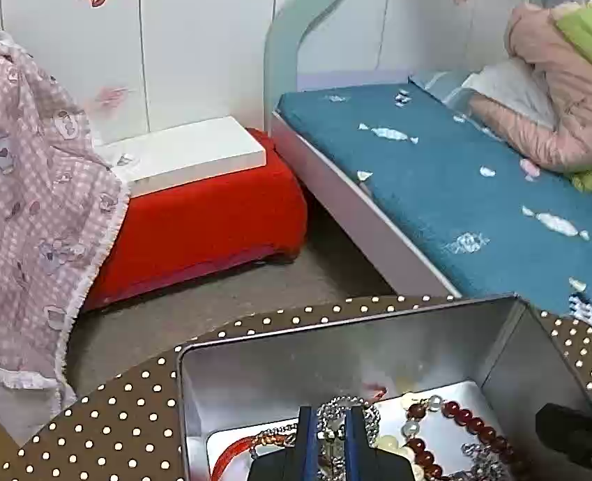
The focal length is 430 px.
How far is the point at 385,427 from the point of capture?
18.3 centimetres

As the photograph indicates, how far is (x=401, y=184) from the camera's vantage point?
92.3 centimetres

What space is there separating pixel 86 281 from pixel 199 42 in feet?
2.454

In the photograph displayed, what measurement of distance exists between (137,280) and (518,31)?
4.395 ft

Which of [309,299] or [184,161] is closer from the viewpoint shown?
[184,161]

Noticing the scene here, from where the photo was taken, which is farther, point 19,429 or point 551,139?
point 551,139

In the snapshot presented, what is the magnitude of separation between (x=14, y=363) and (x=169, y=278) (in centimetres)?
61.7

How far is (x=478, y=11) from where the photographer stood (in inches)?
55.44

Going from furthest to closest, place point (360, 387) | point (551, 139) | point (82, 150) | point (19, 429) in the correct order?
point (551, 139)
point (82, 150)
point (19, 429)
point (360, 387)

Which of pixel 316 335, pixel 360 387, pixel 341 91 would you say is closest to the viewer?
pixel 316 335

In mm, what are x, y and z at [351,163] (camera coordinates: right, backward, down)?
(129, -1013, -187)

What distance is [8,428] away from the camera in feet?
2.043

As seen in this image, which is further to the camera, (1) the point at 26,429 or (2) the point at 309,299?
(2) the point at 309,299

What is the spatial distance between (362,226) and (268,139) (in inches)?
21.55

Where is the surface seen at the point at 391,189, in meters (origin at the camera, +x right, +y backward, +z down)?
(0.203, -0.906, -0.114)

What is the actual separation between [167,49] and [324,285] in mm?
860

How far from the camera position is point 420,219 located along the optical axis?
2.694ft

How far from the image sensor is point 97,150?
3.211 feet

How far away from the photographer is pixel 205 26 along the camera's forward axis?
1138 millimetres

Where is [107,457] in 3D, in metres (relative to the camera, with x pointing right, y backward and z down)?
(-0.092, -0.170, 0.098)

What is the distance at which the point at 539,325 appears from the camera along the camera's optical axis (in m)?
0.153

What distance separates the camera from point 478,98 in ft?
4.011

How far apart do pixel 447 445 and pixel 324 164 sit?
0.949 metres
